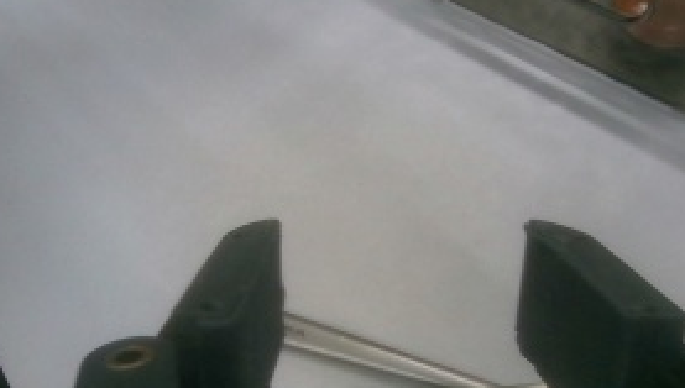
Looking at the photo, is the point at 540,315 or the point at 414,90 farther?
the point at 414,90

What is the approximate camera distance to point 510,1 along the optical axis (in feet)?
0.79

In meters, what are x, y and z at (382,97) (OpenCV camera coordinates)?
(0.018, -0.044, 0.249)

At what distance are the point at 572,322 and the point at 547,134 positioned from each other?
15.4cm

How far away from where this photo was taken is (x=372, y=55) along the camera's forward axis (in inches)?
10.45

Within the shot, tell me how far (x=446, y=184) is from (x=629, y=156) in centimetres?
7.0

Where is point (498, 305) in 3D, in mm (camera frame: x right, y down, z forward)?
(54, 39, 184)

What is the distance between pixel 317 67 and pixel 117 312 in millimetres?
145

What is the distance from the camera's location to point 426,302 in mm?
190

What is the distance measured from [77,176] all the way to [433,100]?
0.17 meters

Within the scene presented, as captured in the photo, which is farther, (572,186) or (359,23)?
(359,23)

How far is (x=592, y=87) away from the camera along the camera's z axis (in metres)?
0.23

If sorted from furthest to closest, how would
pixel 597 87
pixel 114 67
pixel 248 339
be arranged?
pixel 114 67 > pixel 597 87 > pixel 248 339

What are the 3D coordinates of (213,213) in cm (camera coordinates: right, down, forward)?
(-5.5, 0.9, 23.3)

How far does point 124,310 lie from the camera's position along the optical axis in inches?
8.51

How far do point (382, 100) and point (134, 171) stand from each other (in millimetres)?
121

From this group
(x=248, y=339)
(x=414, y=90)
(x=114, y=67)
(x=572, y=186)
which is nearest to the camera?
(x=248, y=339)

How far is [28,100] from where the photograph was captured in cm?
30.5

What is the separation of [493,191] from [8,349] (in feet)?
0.68

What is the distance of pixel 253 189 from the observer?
9.29 inches

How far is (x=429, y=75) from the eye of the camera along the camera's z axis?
0.820ft

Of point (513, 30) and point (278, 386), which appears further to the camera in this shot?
point (513, 30)

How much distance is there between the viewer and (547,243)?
0.09 m
